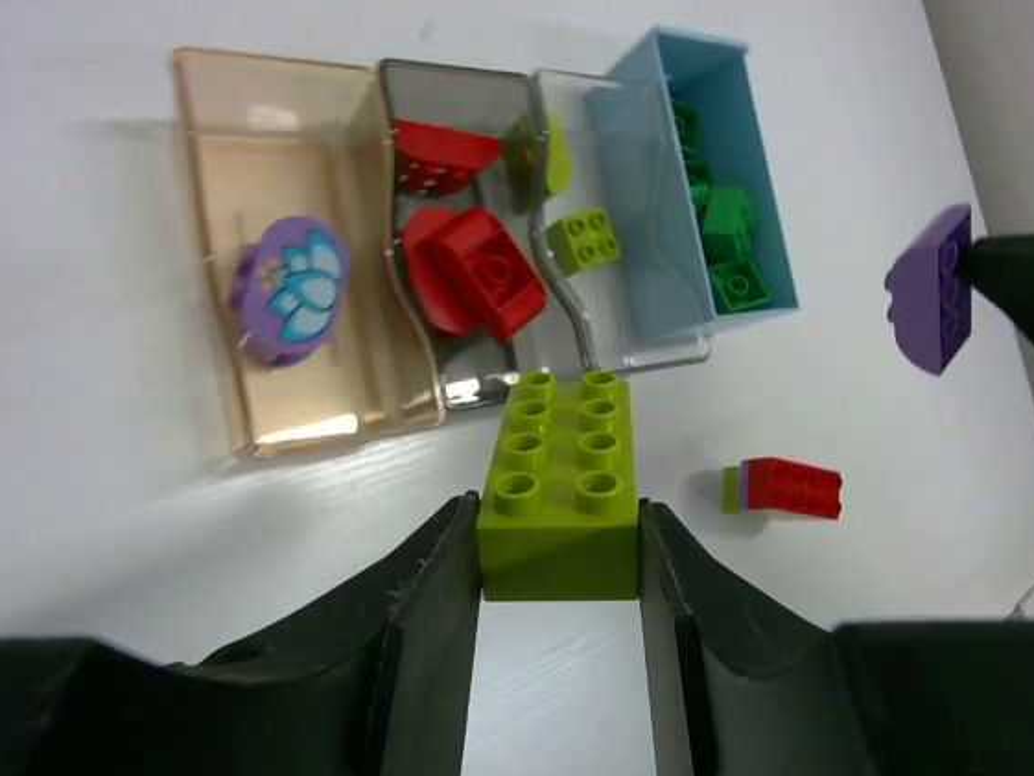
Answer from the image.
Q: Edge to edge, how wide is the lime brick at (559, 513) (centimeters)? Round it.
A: 3 cm
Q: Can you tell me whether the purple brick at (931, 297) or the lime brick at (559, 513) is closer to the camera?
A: The lime brick
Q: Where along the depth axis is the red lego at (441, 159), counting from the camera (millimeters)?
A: 361 mm
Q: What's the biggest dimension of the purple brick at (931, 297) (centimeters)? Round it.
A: 6 cm
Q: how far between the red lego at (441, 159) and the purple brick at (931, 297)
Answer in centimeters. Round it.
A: 24 cm
